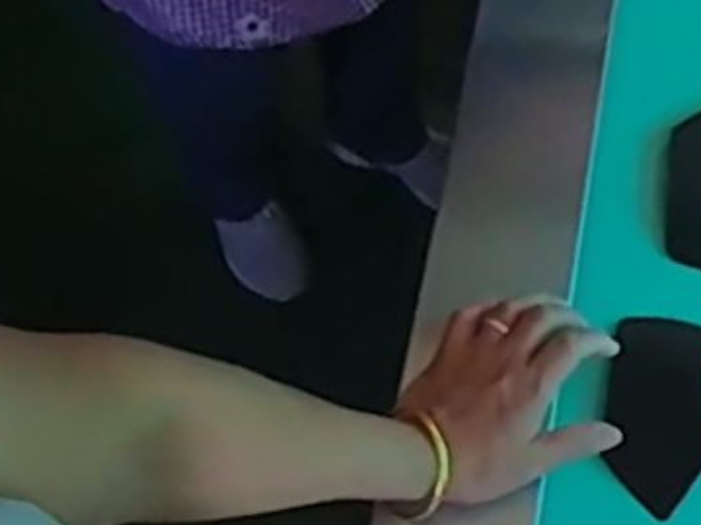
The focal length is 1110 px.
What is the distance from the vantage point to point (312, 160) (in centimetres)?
179.1

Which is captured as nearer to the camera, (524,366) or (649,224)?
(524,366)

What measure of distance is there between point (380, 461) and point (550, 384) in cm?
11.1

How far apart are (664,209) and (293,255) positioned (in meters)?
0.974

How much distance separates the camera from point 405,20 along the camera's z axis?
161.5 cm

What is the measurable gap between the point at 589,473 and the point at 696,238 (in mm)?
182

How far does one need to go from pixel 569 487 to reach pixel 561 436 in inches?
2.22

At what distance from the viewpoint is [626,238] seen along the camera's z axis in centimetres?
73.0

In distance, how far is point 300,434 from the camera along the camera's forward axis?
1.730 feet

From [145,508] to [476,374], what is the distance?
0.743 feet

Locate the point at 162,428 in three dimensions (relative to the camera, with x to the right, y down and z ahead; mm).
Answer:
(-77, 69, 461)

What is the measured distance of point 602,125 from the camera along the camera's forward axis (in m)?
0.760

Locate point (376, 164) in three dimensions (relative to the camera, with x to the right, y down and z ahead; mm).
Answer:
(41, -147, 1692)

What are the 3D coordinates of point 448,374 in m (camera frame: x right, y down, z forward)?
(0.058, 0.066, 0.644)

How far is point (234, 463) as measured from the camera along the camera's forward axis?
0.499 m

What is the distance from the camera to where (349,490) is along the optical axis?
22.80 inches

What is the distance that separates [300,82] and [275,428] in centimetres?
127.4

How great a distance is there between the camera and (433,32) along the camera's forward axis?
1605 millimetres

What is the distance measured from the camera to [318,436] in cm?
53.5
